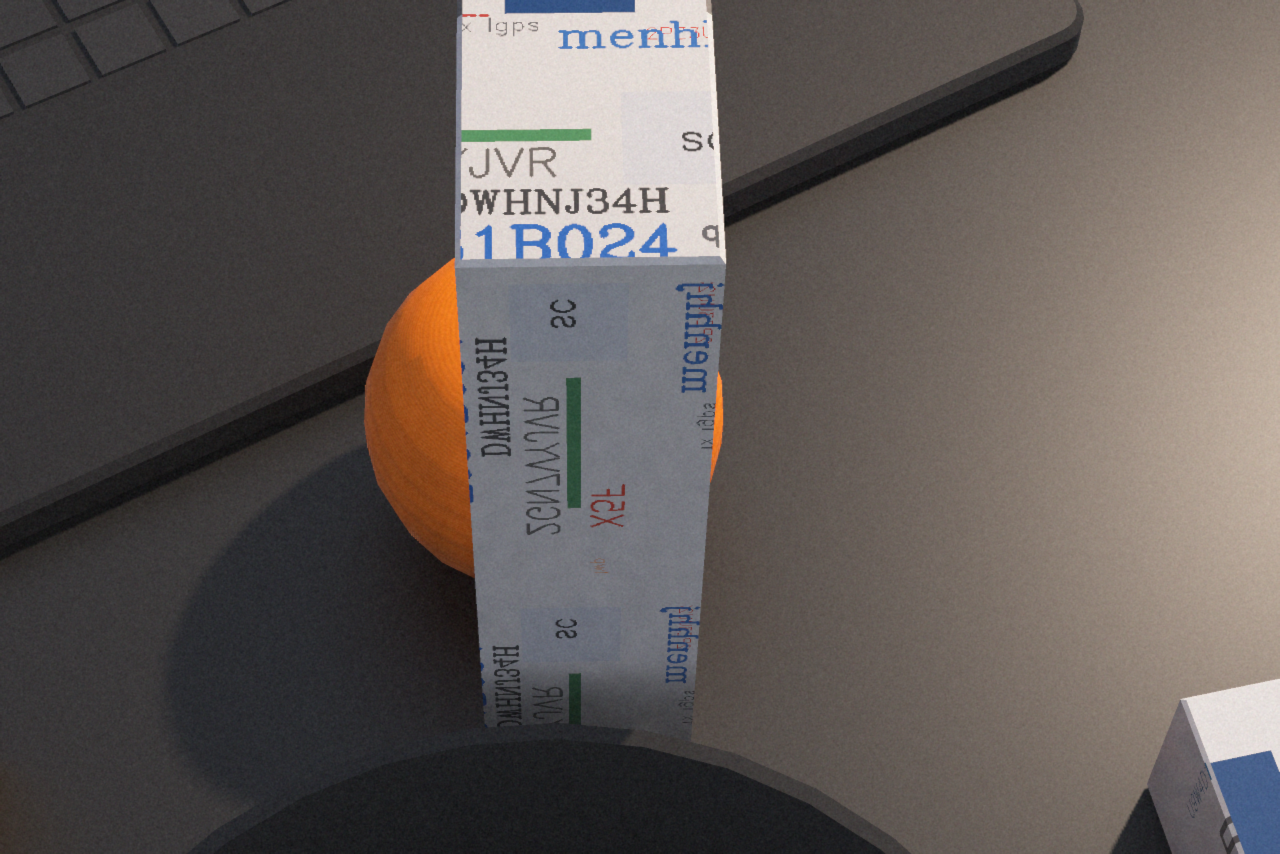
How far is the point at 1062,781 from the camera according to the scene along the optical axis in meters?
0.557

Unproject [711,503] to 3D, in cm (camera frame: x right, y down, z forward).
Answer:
(1.5, 1.6, 59.1)

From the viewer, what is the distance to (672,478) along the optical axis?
0.415m

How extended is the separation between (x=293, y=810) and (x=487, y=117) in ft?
0.427

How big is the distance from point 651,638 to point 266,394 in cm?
16.2

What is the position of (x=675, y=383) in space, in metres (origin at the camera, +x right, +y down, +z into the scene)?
(0.005, -0.006, 0.394)

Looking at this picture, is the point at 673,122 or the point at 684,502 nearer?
the point at 673,122

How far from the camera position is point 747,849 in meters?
0.473

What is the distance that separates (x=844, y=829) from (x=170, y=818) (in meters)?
0.163

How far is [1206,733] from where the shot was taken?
520 millimetres

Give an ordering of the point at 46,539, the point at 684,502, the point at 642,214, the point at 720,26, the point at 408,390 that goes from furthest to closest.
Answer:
the point at 720,26
the point at 46,539
the point at 408,390
the point at 684,502
the point at 642,214

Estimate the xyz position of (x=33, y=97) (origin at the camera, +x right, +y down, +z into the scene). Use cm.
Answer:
(-13.9, -7.5, 63.2)

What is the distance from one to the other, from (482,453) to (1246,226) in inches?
11.14

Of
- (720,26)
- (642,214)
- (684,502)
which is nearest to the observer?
(642,214)

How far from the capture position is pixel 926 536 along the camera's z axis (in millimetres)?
588

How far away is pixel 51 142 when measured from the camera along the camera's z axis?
62.6 cm

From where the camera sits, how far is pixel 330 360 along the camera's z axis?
1.952 ft

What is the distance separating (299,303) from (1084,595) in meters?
0.180

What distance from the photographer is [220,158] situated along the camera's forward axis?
62.4cm

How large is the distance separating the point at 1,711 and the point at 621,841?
5.87 inches

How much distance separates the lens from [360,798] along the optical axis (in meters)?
0.458

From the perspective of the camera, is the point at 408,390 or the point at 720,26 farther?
the point at 720,26

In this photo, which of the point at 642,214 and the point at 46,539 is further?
the point at 46,539
